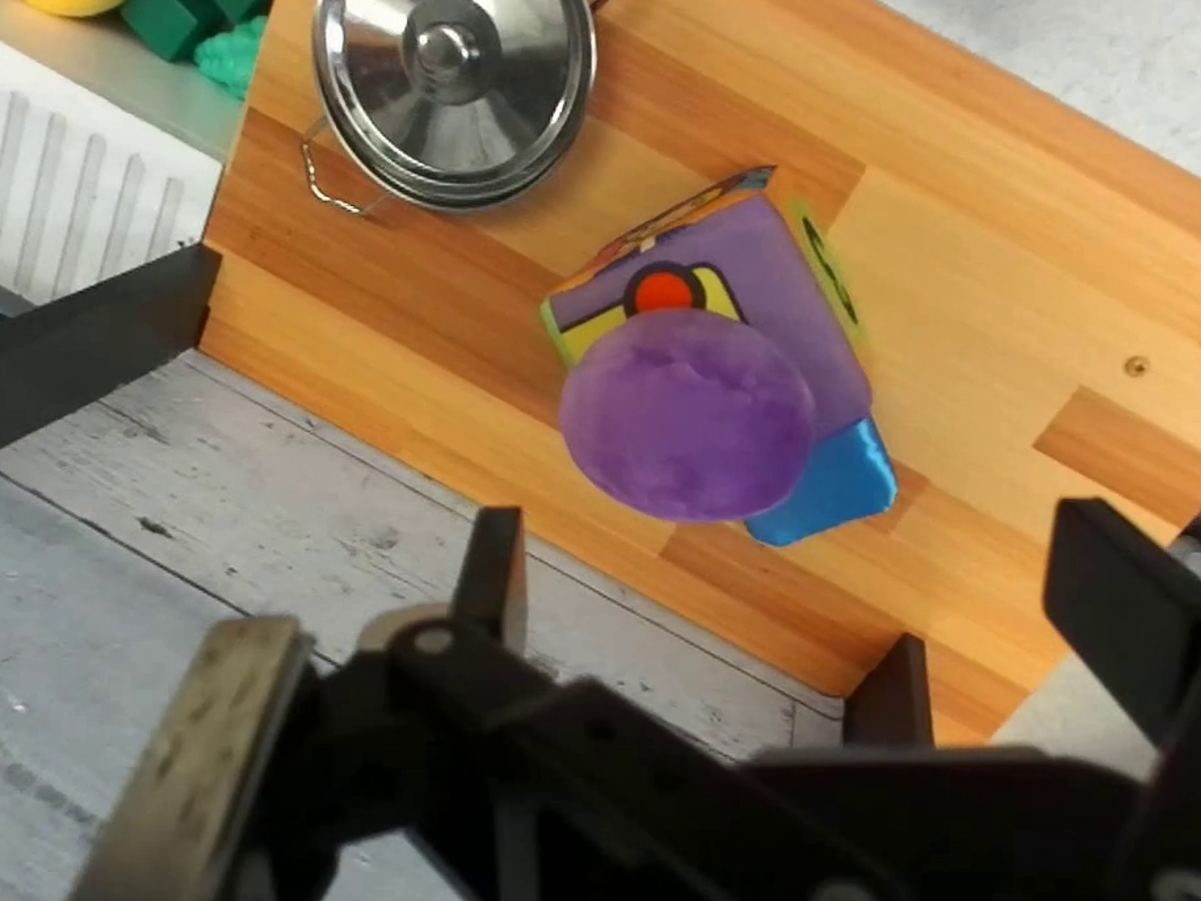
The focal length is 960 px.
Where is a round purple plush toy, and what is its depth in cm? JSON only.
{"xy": [691, 406], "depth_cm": 24.0}
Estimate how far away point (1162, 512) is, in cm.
36.1
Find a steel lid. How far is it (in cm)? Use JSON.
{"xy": [452, 45], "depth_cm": 32.7}
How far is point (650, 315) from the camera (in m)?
0.257
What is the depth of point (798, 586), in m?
0.409
